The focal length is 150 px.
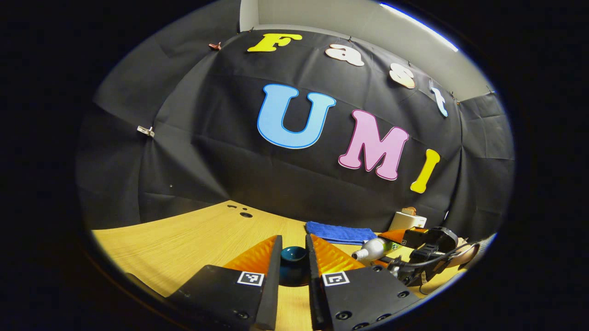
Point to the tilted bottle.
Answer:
[375, 248]

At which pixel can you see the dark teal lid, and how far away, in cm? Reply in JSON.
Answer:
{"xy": [294, 257], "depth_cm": 10.9}

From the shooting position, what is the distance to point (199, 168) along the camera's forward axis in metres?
0.579

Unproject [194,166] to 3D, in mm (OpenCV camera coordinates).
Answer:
(-453, -18, 561)

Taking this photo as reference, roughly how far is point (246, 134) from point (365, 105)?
0.599 m

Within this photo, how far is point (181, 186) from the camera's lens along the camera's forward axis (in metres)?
0.525

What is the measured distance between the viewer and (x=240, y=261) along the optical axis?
0.080 m

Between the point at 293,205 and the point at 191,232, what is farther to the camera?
the point at 293,205

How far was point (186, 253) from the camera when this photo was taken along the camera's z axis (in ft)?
0.586

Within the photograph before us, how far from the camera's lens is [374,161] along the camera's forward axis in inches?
24.21

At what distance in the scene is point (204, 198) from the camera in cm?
60.4

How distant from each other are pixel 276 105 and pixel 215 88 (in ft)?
1.124

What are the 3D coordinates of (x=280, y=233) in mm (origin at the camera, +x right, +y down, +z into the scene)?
(-48, 248, 460)

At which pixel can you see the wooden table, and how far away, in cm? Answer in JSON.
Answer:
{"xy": [193, 238], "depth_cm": 24.2}

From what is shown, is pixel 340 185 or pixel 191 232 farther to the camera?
pixel 340 185

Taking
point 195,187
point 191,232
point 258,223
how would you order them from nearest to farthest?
point 191,232, point 258,223, point 195,187

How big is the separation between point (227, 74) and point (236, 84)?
10.6 centimetres

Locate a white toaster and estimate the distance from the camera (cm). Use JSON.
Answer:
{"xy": [407, 220], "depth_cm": 54.4}

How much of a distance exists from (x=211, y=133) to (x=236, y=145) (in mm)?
143

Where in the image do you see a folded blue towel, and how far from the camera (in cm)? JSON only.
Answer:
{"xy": [340, 232], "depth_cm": 52.4}

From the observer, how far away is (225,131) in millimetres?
585

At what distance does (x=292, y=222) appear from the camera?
2.042ft
